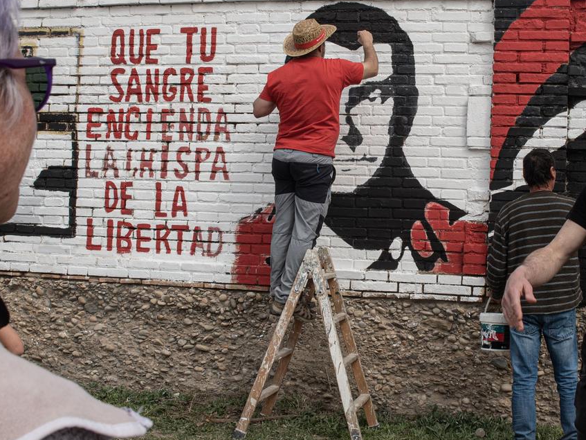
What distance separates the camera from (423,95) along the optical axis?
21.9 feet

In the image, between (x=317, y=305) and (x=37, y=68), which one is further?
(x=317, y=305)

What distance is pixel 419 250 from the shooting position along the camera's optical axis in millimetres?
6641

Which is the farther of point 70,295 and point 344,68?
point 70,295

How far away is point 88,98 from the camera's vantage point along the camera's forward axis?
300 inches

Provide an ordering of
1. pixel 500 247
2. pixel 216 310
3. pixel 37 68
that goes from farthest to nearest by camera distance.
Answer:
pixel 216 310 > pixel 500 247 > pixel 37 68

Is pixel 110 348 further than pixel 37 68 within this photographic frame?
Yes

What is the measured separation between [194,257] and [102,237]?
839 millimetres

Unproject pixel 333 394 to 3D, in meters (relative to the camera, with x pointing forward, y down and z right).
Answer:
(6.78, 1.33, 0.31)

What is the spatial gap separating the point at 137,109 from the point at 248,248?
1507mm

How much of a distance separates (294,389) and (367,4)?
3.02m

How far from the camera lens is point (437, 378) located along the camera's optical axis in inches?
256

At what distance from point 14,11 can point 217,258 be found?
596cm

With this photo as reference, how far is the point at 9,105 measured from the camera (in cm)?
123

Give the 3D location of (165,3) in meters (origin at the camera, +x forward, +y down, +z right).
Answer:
(7.36, -1.76, -1.02)

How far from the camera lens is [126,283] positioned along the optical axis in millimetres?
7399

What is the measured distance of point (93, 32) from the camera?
763 centimetres

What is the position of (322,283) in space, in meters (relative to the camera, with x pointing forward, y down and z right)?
(6.20, 0.44, 0.21)

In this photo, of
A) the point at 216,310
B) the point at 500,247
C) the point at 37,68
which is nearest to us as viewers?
the point at 37,68

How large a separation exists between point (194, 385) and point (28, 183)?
2.23m

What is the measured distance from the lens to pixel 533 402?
216 inches

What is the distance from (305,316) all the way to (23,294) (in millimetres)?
2567

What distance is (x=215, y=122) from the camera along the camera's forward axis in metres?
7.20
